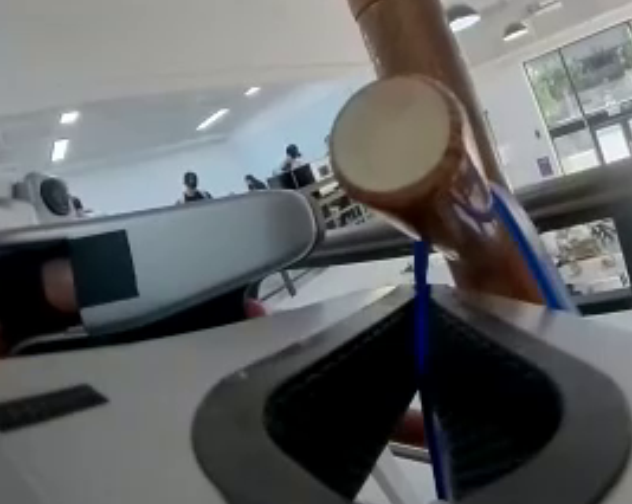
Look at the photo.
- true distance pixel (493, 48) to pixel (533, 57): 0.79 m.
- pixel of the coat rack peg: (398, 140)
